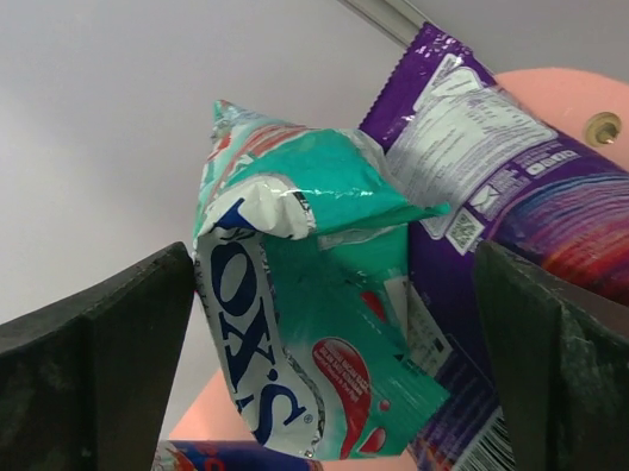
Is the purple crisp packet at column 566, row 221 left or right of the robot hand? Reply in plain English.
Looks like right.
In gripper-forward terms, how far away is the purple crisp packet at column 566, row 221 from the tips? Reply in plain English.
Around 0.006 m to go.
